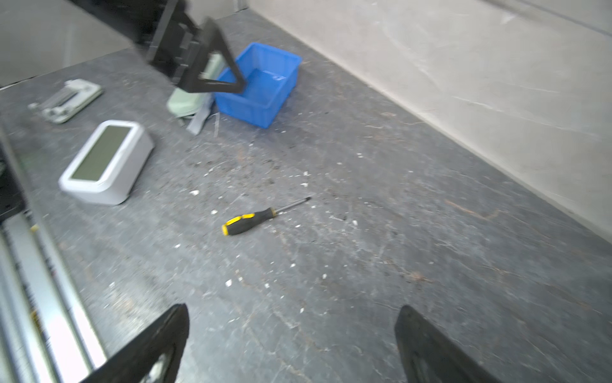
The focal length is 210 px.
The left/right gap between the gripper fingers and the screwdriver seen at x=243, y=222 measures 79 mm left.
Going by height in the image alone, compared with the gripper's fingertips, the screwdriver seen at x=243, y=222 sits higher.
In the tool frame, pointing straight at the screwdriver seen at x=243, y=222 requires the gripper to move down.
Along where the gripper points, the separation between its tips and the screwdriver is 220 mm.
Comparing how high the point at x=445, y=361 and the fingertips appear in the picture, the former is lower.
